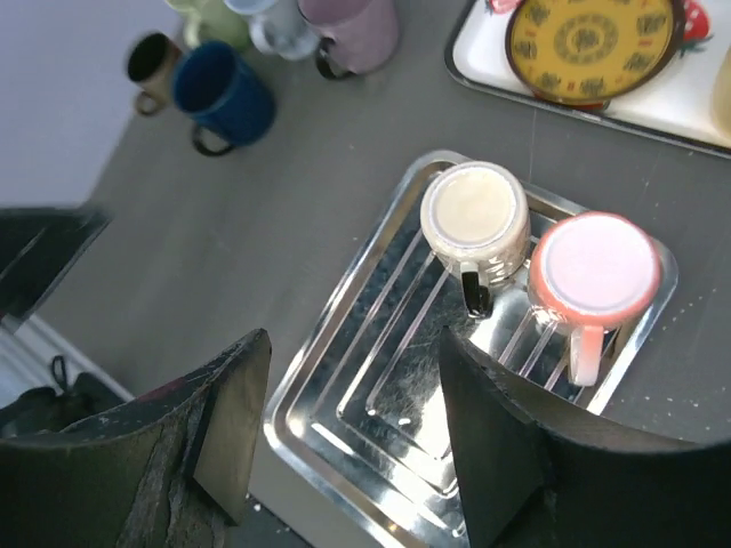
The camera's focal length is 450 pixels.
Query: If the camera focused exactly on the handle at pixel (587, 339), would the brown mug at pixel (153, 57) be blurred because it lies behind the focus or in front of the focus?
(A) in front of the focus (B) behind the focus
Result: (B) behind the focus
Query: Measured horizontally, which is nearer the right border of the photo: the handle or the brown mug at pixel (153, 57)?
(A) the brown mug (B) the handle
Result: (B) the handle
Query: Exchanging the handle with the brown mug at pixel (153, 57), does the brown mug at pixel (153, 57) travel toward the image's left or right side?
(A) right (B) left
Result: (A) right
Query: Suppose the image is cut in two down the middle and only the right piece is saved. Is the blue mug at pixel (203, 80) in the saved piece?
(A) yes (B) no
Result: (B) no
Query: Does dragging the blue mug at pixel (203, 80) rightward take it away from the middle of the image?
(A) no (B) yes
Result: (A) no
